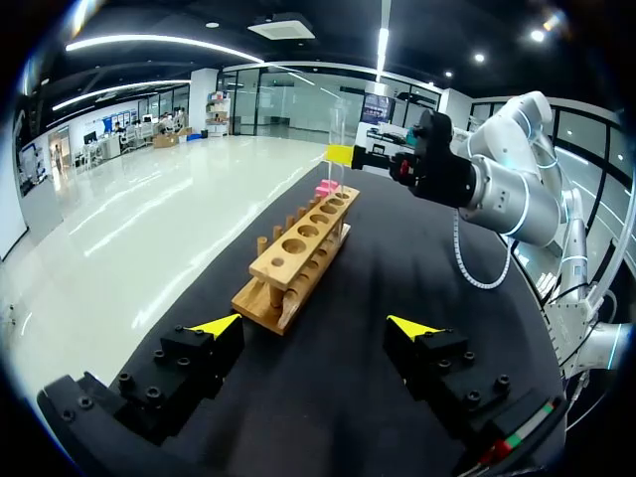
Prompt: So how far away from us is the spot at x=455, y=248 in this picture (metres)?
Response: 0.396

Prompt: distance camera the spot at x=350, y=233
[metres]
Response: 0.399

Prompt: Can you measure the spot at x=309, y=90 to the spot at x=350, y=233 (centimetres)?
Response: 613.4

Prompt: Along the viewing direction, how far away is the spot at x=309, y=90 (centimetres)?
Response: 478.1

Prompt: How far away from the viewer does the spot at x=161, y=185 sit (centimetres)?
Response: 247.8

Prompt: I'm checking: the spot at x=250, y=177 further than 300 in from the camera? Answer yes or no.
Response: no

